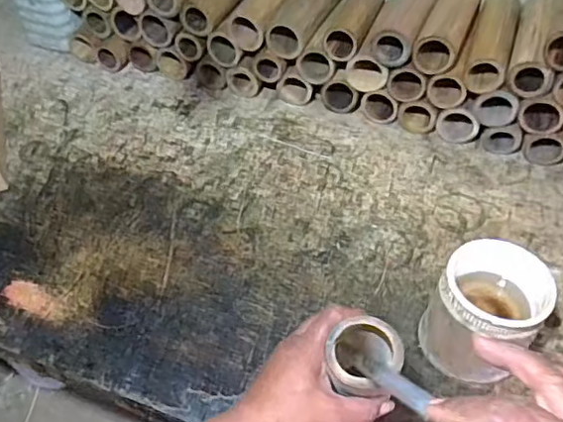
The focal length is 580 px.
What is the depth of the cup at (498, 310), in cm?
57.8
